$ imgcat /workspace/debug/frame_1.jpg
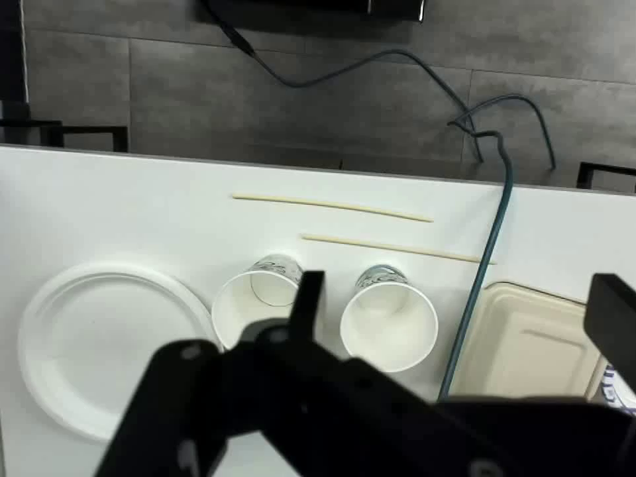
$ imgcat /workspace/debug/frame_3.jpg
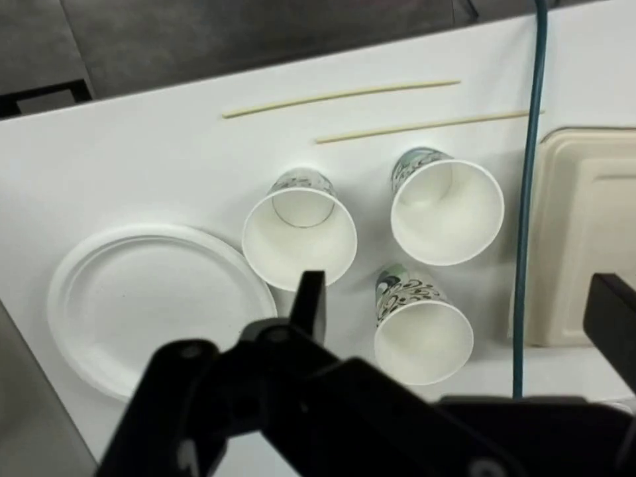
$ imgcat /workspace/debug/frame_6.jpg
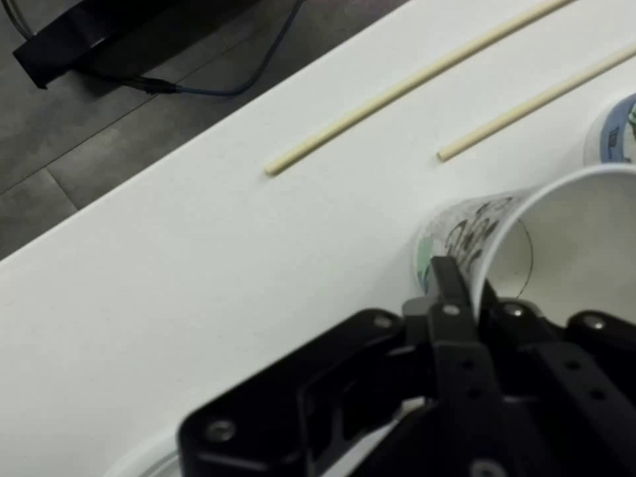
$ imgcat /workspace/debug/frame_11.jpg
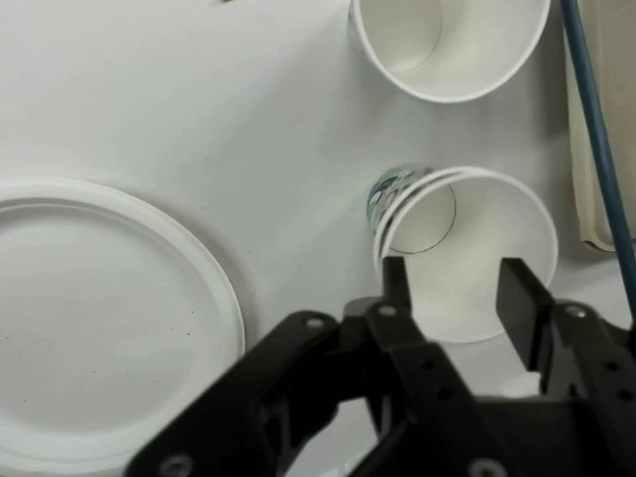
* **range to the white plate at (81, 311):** 35.0 centimeters
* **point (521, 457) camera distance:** 7.8 centimeters
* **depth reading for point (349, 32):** 30.7 centimeters
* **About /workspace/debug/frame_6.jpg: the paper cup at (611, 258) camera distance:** 17.6 centimeters
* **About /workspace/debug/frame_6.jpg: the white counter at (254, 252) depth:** 24.9 centimeters
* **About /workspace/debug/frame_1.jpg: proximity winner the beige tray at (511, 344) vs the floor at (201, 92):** The beige tray
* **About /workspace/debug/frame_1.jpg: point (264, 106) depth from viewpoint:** 136.4 centimeters
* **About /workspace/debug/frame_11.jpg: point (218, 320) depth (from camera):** 35.1 centimeters
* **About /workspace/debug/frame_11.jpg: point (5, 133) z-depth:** 31.3 centimeters
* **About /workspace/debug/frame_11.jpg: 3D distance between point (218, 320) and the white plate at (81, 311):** 9.2 centimeters
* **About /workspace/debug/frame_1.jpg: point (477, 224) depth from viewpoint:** 52.0 centimeters
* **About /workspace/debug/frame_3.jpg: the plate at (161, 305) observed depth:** 52.6 centimeters
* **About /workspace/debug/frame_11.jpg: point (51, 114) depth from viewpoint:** 31.1 centimeters
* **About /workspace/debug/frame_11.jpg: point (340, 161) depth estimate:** 33.5 centimeters
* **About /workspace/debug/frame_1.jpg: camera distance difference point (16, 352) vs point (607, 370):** 8.2 centimeters
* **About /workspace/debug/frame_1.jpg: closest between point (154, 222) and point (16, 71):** Point (154, 222)
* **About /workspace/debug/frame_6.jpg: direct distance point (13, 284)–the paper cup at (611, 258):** 27.1 centimeters
